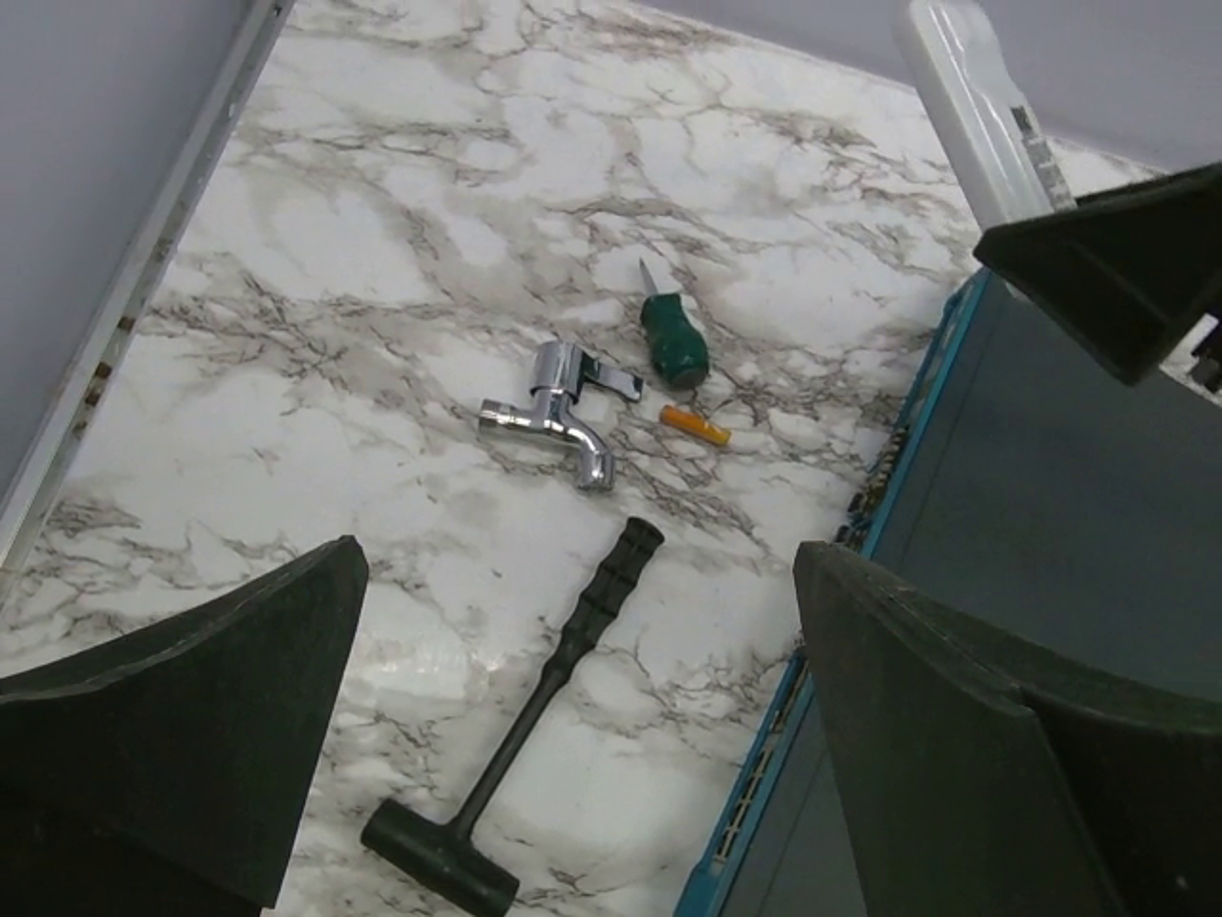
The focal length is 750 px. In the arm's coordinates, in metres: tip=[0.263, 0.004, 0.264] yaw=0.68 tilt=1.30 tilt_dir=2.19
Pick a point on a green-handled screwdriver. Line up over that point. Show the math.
Green-handled screwdriver: at (676, 344)
Spot straight below the gripper: (493, 704)
Gap right in the image ≈ 0.091 m
Gap up in the image ≈ 0.200 m
Image right, in the arm's axes = (cos(yaw), sin(yaw)) = (cos(0.68), sin(0.68)) = (0.778, 0.629)
Image up, in the arm's axes = (-sin(yaw), cos(yaw)) = (-0.629, 0.778)
Move = gap right × image right + gap up × image up = 0.091 × (0.778, 0.629) + 0.200 × (-0.629, 0.778) = (-0.055, 0.213) m
New position = tip + move = (0.263, 0.004) + (-0.055, 0.213) = (0.208, 0.217) m
Distance to move = √((-0.055)² + 0.213²) = 0.220 m
Lined up before the move (within 0.02 m)? 0.220 ≥ 0.02, so no
